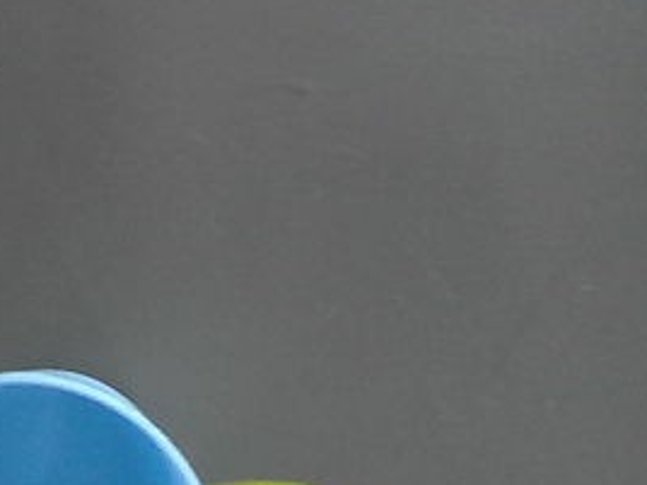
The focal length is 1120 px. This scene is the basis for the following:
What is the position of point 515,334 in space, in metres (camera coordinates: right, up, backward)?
(0.050, -0.024, -0.314)

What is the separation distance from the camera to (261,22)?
0.302 m

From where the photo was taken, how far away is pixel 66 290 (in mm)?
296

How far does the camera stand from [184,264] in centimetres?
30.0

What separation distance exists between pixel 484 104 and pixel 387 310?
6.2 cm

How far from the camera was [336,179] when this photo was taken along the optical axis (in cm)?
30.6

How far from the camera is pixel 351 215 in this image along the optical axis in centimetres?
30.7

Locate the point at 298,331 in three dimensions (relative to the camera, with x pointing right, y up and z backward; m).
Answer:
(-0.007, -0.024, -0.305)

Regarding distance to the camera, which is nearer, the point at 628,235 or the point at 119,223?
the point at 119,223

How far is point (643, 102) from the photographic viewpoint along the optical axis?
0.319 m

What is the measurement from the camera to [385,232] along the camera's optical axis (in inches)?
12.14

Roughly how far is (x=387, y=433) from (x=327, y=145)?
0.078m

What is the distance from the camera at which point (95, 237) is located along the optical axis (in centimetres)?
29.7

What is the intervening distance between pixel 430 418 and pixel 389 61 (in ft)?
0.316

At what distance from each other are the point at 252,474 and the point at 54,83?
11.7cm

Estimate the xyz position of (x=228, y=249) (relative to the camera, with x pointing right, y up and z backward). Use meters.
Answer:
(-0.026, -0.002, -0.302)

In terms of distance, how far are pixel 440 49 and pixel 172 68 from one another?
0.074m

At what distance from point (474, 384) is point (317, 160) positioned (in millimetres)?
73

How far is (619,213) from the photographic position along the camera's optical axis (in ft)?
1.043
